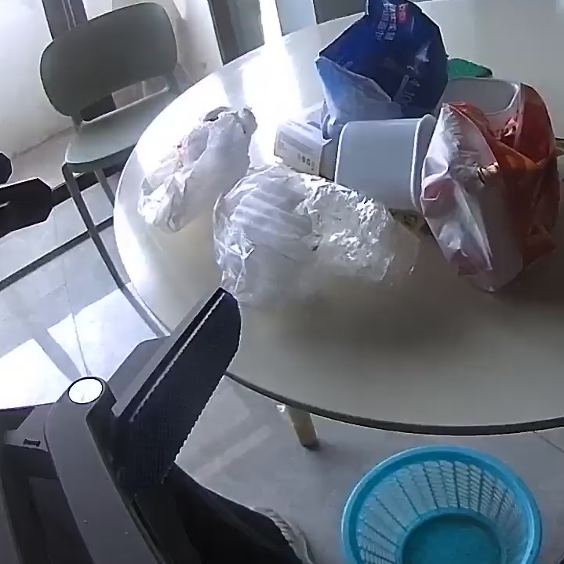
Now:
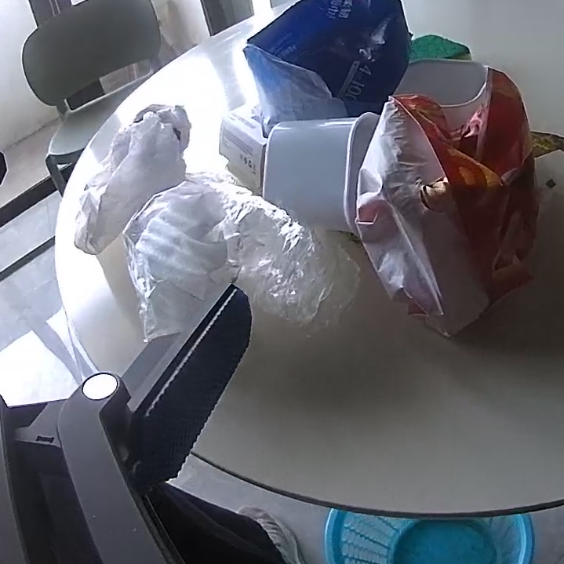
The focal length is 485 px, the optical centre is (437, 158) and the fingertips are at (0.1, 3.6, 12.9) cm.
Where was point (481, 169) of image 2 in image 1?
[521, 157]
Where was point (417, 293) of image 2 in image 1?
[471, 253]
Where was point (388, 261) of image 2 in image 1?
[447, 230]
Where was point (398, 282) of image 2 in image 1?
[456, 245]
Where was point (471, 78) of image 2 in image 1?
[500, 92]
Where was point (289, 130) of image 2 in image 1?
[360, 127]
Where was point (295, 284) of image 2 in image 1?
[369, 249]
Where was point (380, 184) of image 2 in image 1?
[445, 167]
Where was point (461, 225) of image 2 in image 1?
[507, 200]
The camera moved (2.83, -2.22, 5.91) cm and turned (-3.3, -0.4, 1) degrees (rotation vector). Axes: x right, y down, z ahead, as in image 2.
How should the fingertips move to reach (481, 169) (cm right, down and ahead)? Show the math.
Same point in image 1: (521, 157)
Lens distortion: small
Corrected for the turn = (521, 157) rotated by (3.3, 0.4, -1) degrees = (524, 128)
Shift in x = 524 - 481 = 43 px
Pixels from centre = 524 - 437 = 87 px
Depth = (focal length * move right - pixels from centre * move ahead) / shift = (485 * 2.83 - 87 * 5.91) / 43 = (1372.55 - 514.17) / 43 = 858.38 / 43 = 20.0 cm
Right of the camera = (x - centre x) * depth / focal length = (481 - 437) * 20.0 / 485 = 1.8 cm
Down from the camera = (y - centre y) * depth / focal length = (169 - 158) * 20.0 / 485 = 0.5 cm
From the fingertips = (right, down, depth) - fingertips = (1.8, 0.5, 20.0) - (0.1, 3.6, 12.9) = (1.7, -3.1, 7.1) cm
Between the fingers? no
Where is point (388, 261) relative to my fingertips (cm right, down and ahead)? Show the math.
Same point in image 1: (447, 230)
Lens distortion: small
Corrected for the turn = (447, 230) rotated by (3.3, 0.4, -1) degrees = (451, 201)
Shift in x = 451 - 388 = 63 px
Pixels from centre = 451 - 437 = 14 px
Depth = (focal length * move right - pixels from centre * move ahead) / shift = (485 * 2.83 - 14 * 5.91) / 63 = (1372.55 - 82.74) / 63 = 1289.81 / 63 = 20.5 cm
Right of the camera = (x - centre x) * depth / focal length = (388 - 437) * 20.5 / 485 = -2.1 cm
Down from the camera = (y - centre y) * depth / focal length = (261 - 158) * 20.5 / 485 = 4.4 cm
From the fingertips = (right, down, depth) - fingertips = (-2.1, 4.4, 20.5) - (0.1, 3.6, 12.9) = (-2.2, 0.8, 7.6) cm
Between the fingers? no
